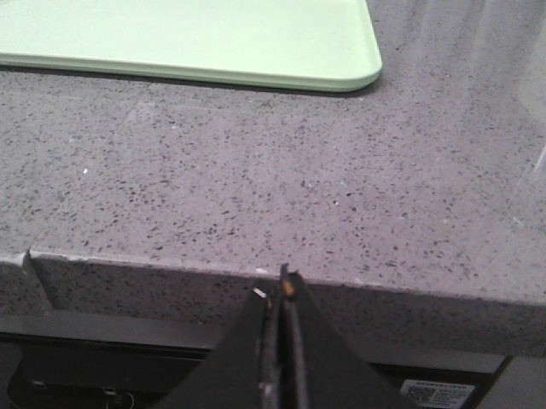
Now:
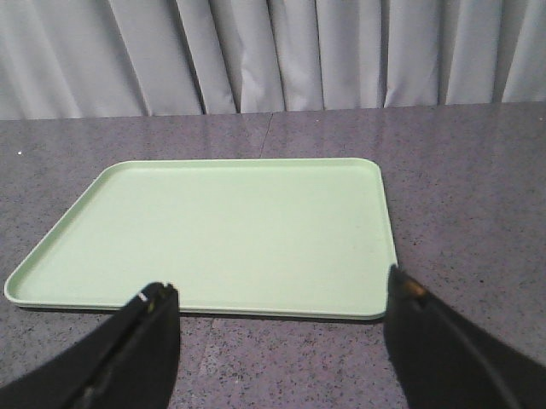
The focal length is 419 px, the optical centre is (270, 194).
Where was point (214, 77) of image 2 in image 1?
out of view
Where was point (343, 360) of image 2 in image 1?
[306, 119]
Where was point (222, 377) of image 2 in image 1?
[155, 123]
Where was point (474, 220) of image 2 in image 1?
[464, 38]
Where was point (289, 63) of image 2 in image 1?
out of view
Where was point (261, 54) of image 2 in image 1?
out of view
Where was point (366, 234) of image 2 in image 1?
[343, 37]
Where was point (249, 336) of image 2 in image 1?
[194, 97]
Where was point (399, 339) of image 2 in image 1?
on the gripper
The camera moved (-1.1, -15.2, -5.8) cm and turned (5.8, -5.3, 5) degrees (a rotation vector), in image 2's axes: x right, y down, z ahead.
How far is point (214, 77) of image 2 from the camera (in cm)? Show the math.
Match in image 1: out of view, so can't triangulate
Depth: about 73.5 cm
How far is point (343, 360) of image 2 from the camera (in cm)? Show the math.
Match in image 1: (306, 119)
Lens distortion: small
Without the rotation = (306, 119) rotated by (-5.8, 5.3, -5) degrees = (340, 157)
Parallax in y = 157 - 360 = -203 px
Pixels from centre = 157 - 194 = -37 px
Depth = (focal length * move down - pixels from centre * move ahead) / parallax = (419 * (-15.2) - (-37) * (-5.8)) / (-203) = (-6368.8 - 214.6) / (-203) = -6583.4 / (-203) = 32.4 cm
